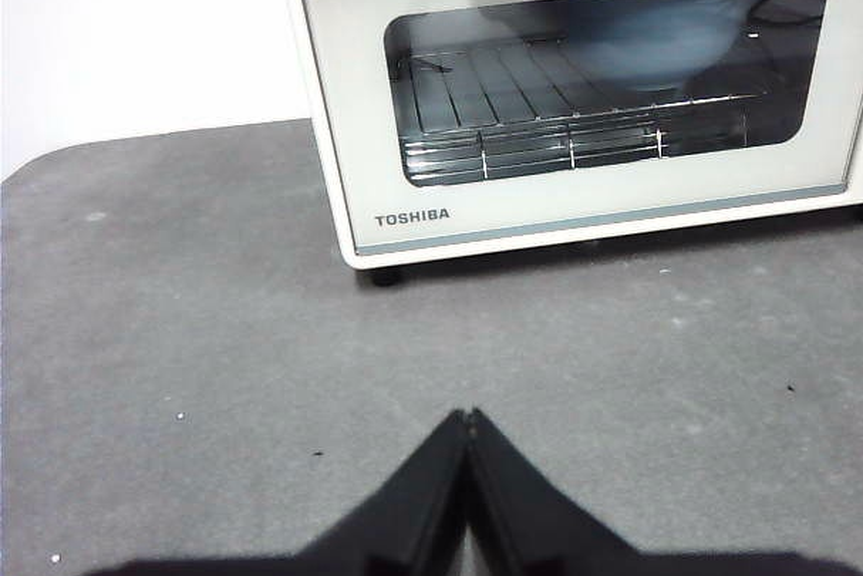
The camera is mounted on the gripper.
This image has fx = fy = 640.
Lining my fingers up with the deep blue bowl at x=646, y=37 takes a sideways move of 3.5 in right.
For the fingertips to be even with the deep blue bowl at x=646, y=37, the arm must advance 9.7 in.
